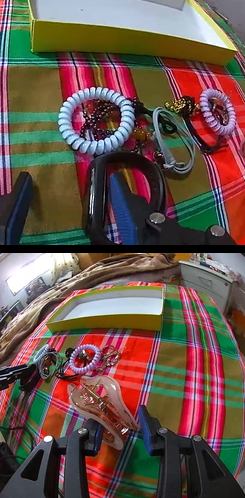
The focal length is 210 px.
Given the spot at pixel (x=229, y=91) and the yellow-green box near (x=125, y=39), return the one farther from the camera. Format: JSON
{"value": "spot at pixel (x=229, y=91)"}
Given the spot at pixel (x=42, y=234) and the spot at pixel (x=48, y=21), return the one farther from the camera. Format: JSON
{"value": "spot at pixel (x=48, y=21)"}
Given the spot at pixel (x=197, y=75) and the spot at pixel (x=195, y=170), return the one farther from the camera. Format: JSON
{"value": "spot at pixel (x=197, y=75)"}
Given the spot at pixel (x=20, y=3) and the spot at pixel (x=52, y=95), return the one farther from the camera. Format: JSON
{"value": "spot at pixel (x=20, y=3)"}
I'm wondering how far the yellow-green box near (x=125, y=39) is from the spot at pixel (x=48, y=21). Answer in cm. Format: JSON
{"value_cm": 7.3}
